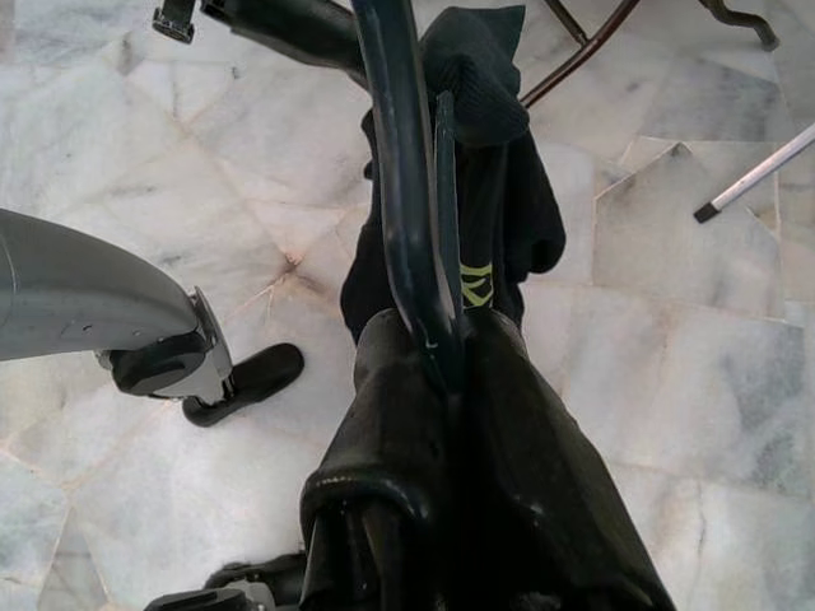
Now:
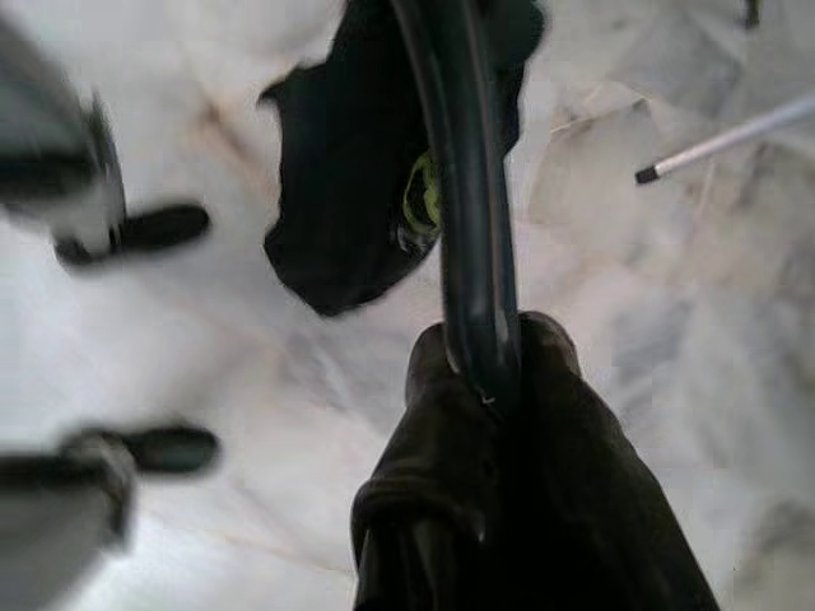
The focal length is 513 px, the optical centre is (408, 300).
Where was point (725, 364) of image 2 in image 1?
out of view
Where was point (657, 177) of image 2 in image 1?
[718, 211]
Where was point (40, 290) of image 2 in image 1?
[176, 449]
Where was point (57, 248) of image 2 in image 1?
[186, 408]
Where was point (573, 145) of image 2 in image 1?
[621, 205]
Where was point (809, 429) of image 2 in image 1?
out of view
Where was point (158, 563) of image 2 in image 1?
out of view
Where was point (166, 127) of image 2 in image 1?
[255, 288]
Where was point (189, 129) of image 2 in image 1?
[273, 284]
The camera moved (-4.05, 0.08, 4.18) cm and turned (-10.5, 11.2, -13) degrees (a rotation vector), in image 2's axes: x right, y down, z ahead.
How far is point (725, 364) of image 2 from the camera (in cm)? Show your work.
Same point in image 1: out of view, so can't triangulate
Depth by eye ~ 88.1 cm
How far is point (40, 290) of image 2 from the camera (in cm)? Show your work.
Same point in image 1: (176, 449)
Lens distortion: small
Corrected for the turn = (176, 449) rotated by (10.5, -11.2, 13) degrees = (31, 291)
Parallax in x = 31 - 40 = -9 px, too small to triangulate
Depth by eye ~ 65.7 cm
